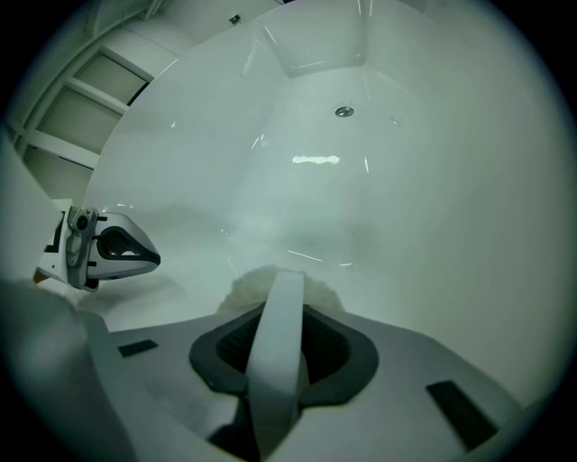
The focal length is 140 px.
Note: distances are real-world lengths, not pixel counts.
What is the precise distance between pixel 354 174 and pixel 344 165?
41 mm

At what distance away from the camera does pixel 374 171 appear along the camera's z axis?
283mm

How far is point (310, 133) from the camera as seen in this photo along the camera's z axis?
15.60 inches

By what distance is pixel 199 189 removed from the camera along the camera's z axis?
0.380 metres

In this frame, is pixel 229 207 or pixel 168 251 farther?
pixel 229 207

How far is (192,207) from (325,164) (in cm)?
42.0

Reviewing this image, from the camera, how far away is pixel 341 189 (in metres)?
0.317

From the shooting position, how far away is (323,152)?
0.361m

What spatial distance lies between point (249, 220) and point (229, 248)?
108 millimetres

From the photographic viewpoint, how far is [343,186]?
0.316 m

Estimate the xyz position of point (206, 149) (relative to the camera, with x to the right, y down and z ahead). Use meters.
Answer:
(-0.272, -0.287, 0.366)

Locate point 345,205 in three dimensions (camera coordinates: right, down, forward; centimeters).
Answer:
(13.6, -7.3, 30.5)

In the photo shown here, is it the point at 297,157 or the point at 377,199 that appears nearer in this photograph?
the point at 377,199

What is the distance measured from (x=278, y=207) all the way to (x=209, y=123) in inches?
15.14

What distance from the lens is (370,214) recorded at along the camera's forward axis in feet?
0.896

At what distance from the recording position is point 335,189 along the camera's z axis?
1.064ft

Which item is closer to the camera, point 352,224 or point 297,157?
point 352,224
